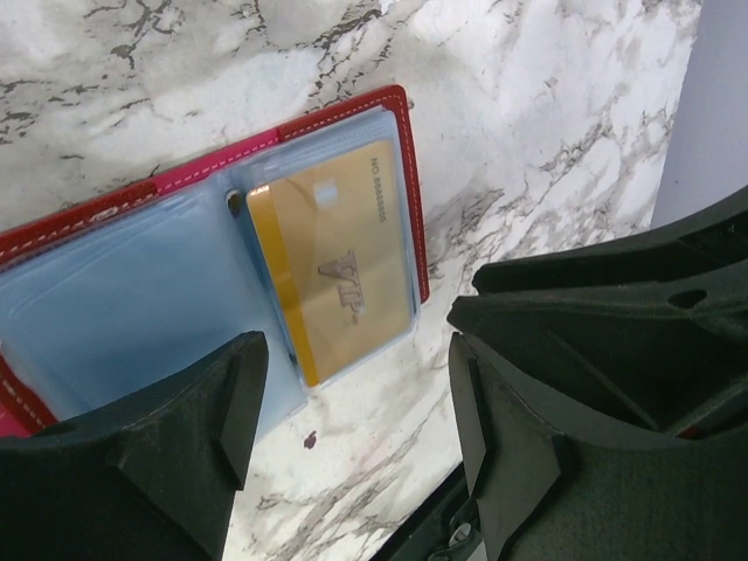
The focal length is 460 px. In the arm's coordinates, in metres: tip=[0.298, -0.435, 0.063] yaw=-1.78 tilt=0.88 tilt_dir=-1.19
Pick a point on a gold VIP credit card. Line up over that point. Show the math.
Gold VIP credit card: at (329, 227)
Spot straight below the gripper: (305, 315)
Gap right in the image ~ 0.011 m
Gap up in the image ~ 0.031 m
Image right, in the arm's axes = (cos(yaw), sin(yaw)) = (cos(-1.78), sin(-1.78)) = (-0.208, -0.978)
Image up, in the arm's axes = (-sin(yaw), cos(yaw)) = (0.978, -0.208)
Move = gap right * image right + gap up * image up = 0.011 * (-0.208, -0.978) + 0.031 * (0.978, -0.208) = (0.028, -0.017) m
New position = tip + move = (0.298, -0.435) + (0.028, -0.017) = (0.326, -0.452) m
Distance to move = sqrt(0.028**2 + (-0.017)**2) = 0.033 m
Lined up already (within 0.02 m)? 0.033 >= 0.02, so no
